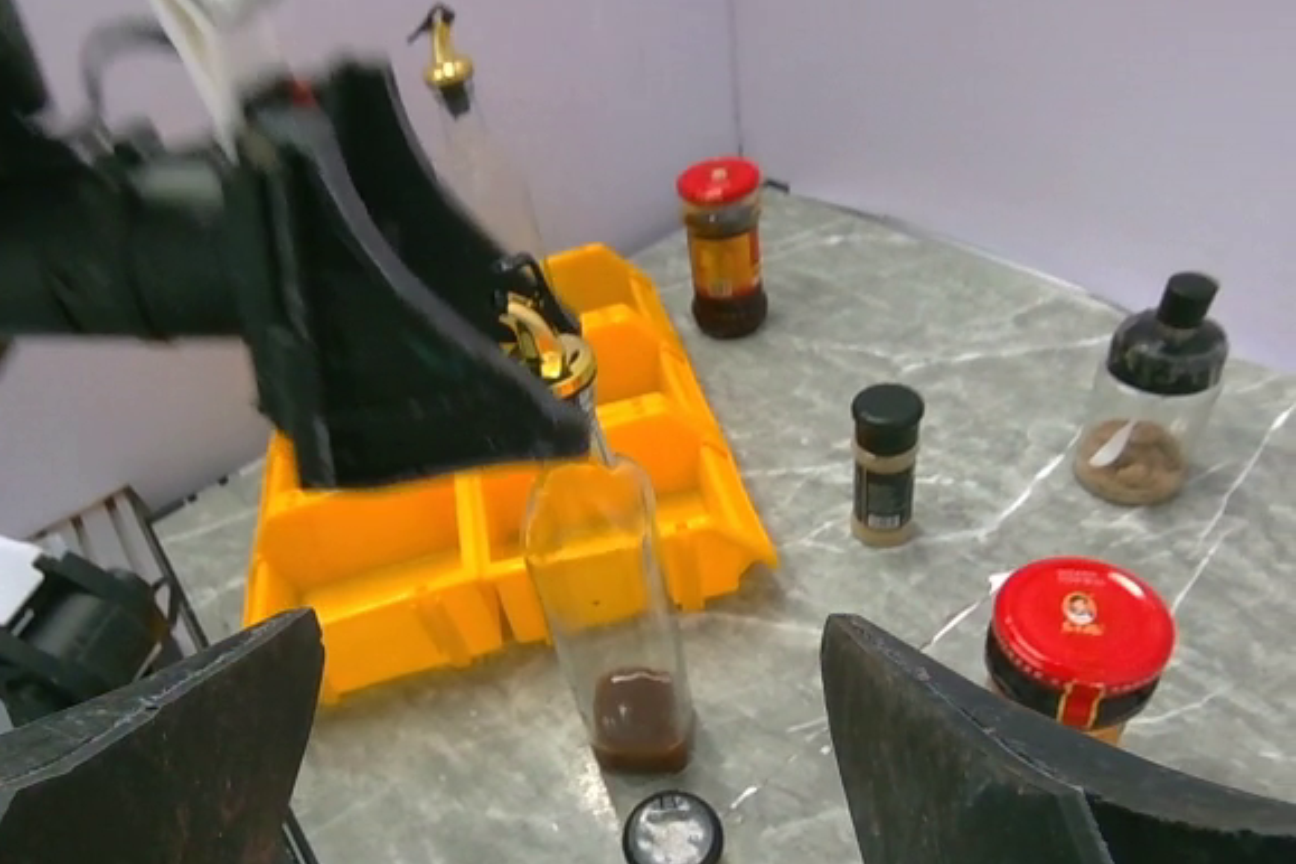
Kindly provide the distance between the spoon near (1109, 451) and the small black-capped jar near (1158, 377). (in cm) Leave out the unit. 6.8
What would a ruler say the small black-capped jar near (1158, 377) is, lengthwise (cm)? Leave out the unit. 14.6
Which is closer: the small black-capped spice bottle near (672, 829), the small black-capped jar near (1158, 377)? small black-capped spice bottle
